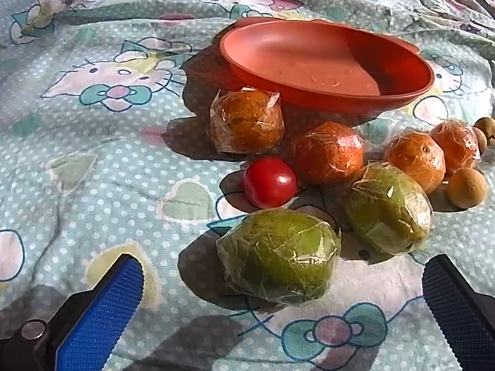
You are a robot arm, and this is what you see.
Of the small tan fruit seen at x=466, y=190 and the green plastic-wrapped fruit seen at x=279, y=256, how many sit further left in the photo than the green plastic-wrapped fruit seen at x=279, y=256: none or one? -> none
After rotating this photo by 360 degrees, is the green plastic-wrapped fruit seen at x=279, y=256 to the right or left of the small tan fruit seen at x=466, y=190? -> left
